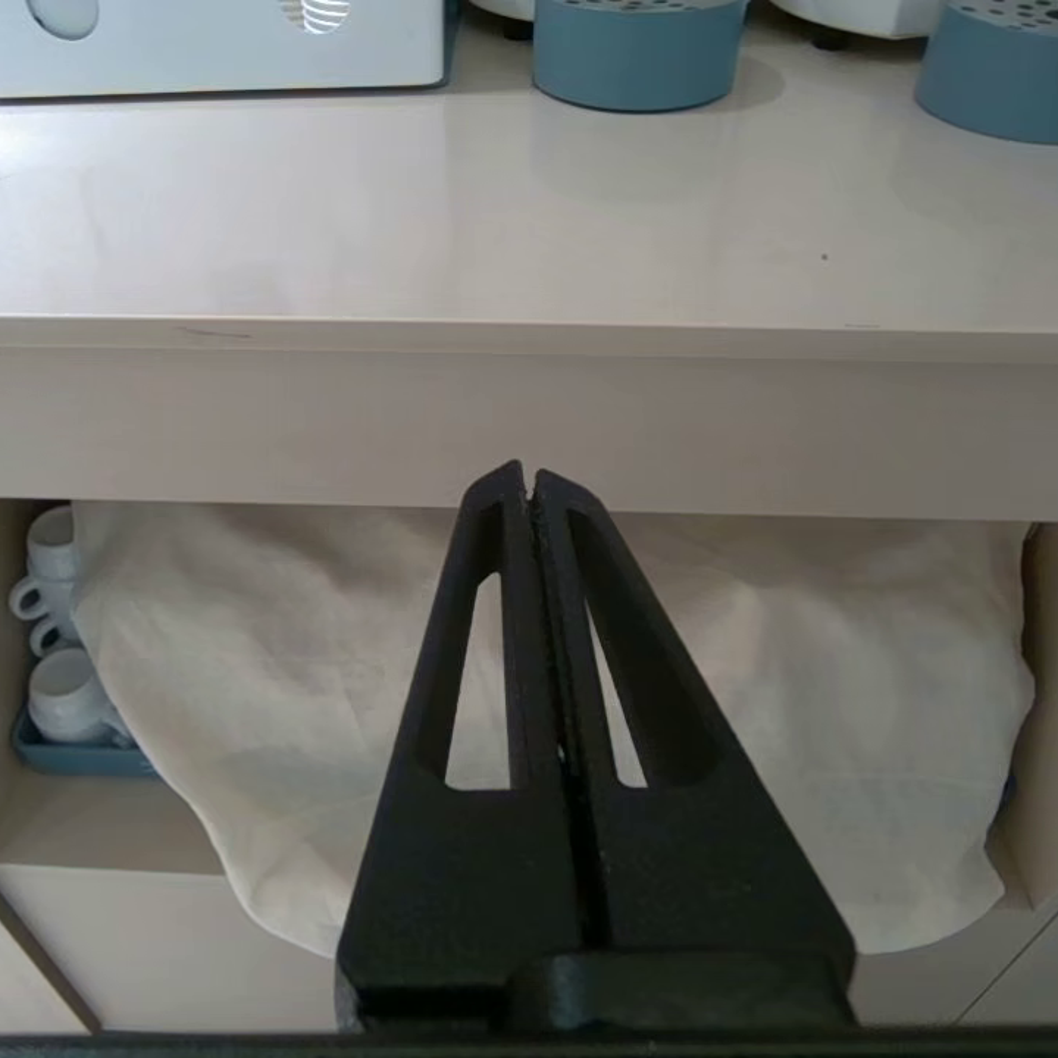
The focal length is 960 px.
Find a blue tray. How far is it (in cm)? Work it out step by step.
Position in the image: (56, 758)
Opposite edges: (12, 733), (143, 778)
Size in the image = √((143 − 12)² + (778 − 733)²) = 139 px
Actual size ≈ 11.2 cm
Depth = focal length × actual size / size in the image = 960 × 11.2 / 139 = 77.4 cm
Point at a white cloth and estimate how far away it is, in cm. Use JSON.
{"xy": [252, 604], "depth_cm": 70.7}
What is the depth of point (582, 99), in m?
0.538
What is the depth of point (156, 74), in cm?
55.5
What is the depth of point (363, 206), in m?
0.455
